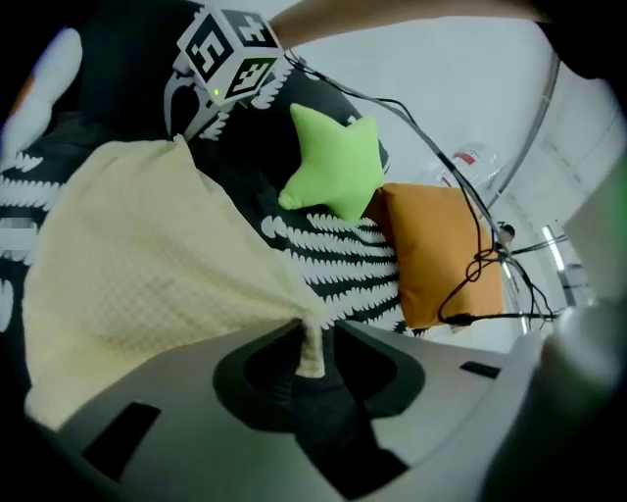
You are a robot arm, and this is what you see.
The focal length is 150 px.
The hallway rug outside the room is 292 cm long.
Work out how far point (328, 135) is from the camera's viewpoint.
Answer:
272 millimeters
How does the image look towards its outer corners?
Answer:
The corners fade to black, and the view is warped like a fisheye lens.
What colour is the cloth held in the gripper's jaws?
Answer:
The cloth is pale yellow.
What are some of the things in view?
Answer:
Cloth, cushions, cables, a marker cube, gripper jaws
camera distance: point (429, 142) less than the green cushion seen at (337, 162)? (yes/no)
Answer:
no
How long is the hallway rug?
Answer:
292 cm
